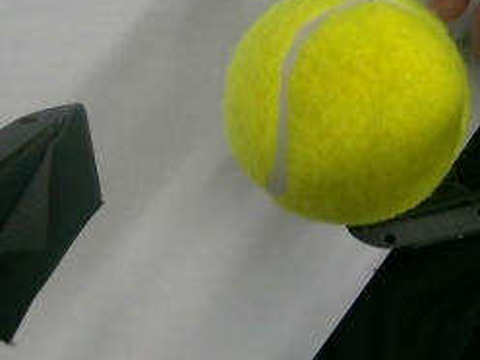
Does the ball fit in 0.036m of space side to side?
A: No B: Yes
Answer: A
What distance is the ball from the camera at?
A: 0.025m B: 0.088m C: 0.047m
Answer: B
